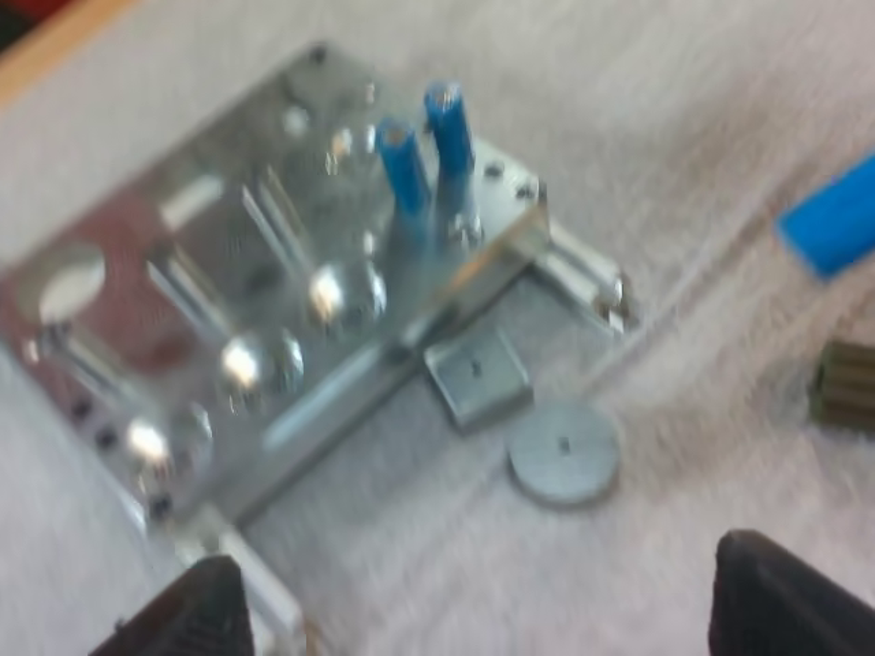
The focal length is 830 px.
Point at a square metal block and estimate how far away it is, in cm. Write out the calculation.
Location: (479, 372)
Endpoints: (461, 335), (500, 419)
Size in the image = sqrt((500 - 461)^2 + (419 - 335)^2) = 93 px
Physical size ≈ 4.5 cm
Depth = focal length * physical size / size in the image = 830 * 4.5 / 93 = 40.2 cm
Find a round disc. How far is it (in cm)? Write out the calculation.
Location: (563, 447)
Endpoints: (511, 463), (618, 445)
Size in the image = sqrt((618 - 511)^2 + (463 - 445)^2) = 109 px
Physical size ≈ 4.8 cm
Depth = focal length * physical size / size in the image = 830 * 4.8 / 109 = 36.6 cm
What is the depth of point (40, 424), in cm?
45.5
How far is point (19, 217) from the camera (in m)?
0.534
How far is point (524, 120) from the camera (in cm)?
50.8
